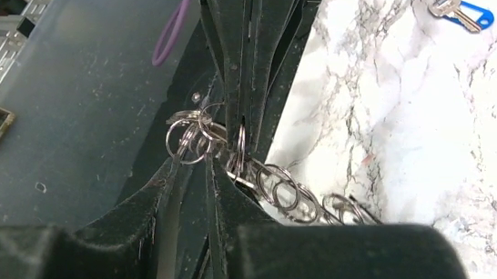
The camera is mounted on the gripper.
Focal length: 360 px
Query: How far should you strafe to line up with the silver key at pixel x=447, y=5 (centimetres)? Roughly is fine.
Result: right 24 cm
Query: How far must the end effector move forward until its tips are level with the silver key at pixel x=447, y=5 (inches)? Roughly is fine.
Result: 9 in
